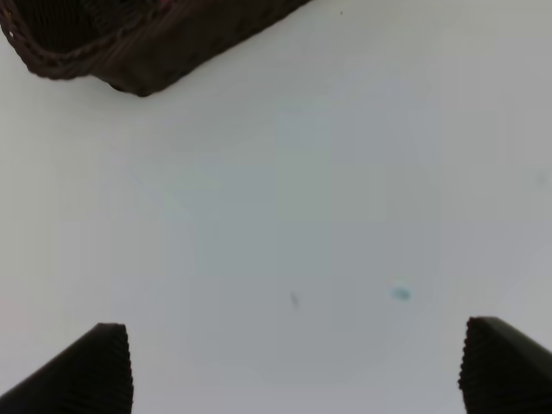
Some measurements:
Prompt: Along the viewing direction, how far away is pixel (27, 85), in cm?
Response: 42.2 centimeters

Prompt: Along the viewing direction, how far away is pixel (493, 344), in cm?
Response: 10.5 centimeters

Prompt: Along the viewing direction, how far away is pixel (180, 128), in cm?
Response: 39.5 centimeters

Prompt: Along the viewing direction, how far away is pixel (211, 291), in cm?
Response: 36.4 centimeters

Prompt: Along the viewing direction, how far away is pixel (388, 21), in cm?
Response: 38.7 centimeters

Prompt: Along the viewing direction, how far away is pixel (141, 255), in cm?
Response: 37.7 centimeters

